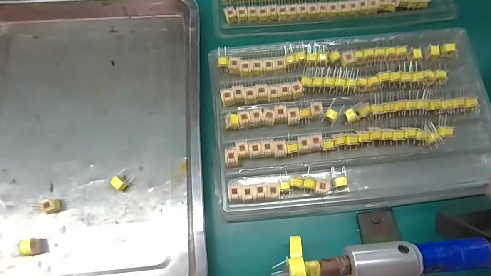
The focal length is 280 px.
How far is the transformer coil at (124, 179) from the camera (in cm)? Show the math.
Endpoints: (114, 189), (131, 173)
True size ≈ 2.6 cm
Size in pixels = √((131 − 114)² + (189 − 173)²) = 23 px
Distance from the camera = focal length × true size / size in pixels = 280 × 2.6 / 23 = 31.7 cm
